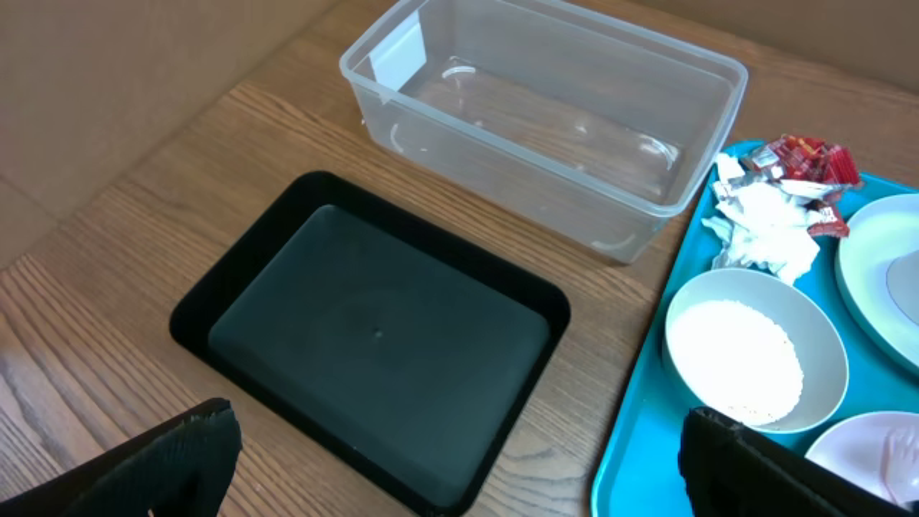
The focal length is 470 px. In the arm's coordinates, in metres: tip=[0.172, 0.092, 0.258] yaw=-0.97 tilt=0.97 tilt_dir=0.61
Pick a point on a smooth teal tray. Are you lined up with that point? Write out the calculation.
Smooth teal tray: at (639, 488)
Where the gripper would land if it went straight down: (463, 495)
Gap right in the image ≈ 0.124 m
Gap up in the image ≈ 0.005 m
Image right, in the arm's axes = (cos(yaw), sin(yaw)) = (cos(-0.97), sin(-0.97)) = (0.565, -0.825)
Image up, in the arm's axes = (-sin(yaw), cos(yaw)) = (0.825, 0.565)
Move = gap right × image right + gap up × image up = 0.124 × (0.565, -0.825) + 0.005 × (0.825, 0.565) = (0.074, -0.099) m
Goal = tip + move = (0.172, 0.092) + (0.074, -0.099) = (0.246, -0.007) m
Length of the move = √(0.074² + (-0.099)²) = 0.124 m
Lined up (within 0.02 m)? 0.124 ≥ 0.02, so no
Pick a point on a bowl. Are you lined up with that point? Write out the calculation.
Bowl: at (744, 286)
Where the gripper would land if it went straight down: (463, 495)
Gap right in the image ≈ 0.218 m
Gap up in the image ≈ 0.145 m
Image right, in the arm's axes = (cos(yaw), sin(yaw)) = (cos(-0.97), sin(-0.97)) = (0.565, -0.825)
Image up, in the arm's axes = (-sin(yaw), cos(yaw)) = (0.825, 0.565)
Move = gap right × image right + gap up × image up = 0.218 × (0.565, -0.825) + 0.145 × (0.825, 0.565) = (0.243, -0.098) m
Goal = tip + move = (0.172, 0.092) + (0.243, -0.098) = (0.415, -0.006) m
Length of the move = √(0.243² + (-0.098)²) = 0.262 m
Lined up (within 0.02 m)? 0.262 ≥ 0.02, so no
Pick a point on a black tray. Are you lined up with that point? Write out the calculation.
Black tray: at (384, 331)
Where the gripper would land if it went straight down: (463, 495)
Gap right in the image ≈ -0.067 m
Gap up in the image ≈ 0.123 m
Image right, in the arm's axes = (cos(yaw), sin(yaw)) = (cos(-0.97), sin(-0.97)) = (0.565, -0.825)
Image up, in the arm's axes = (-sin(yaw), cos(yaw)) = (0.825, 0.565)
Move = gap right × image right + gap up × image up = -0.067 × (0.565, -0.825) + 0.123 × (0.825, 0.565) = (0.064, 0.125) m
Goal = tip + move = (0.172, 0.092) + (0.064, 0.125) = (0.236, 0.217) m
Length of the move = √(0.064² + 0.125²) = 0.140 m
Lined up (within 0.02 m)? 0.140 ≥ 0.02, so no
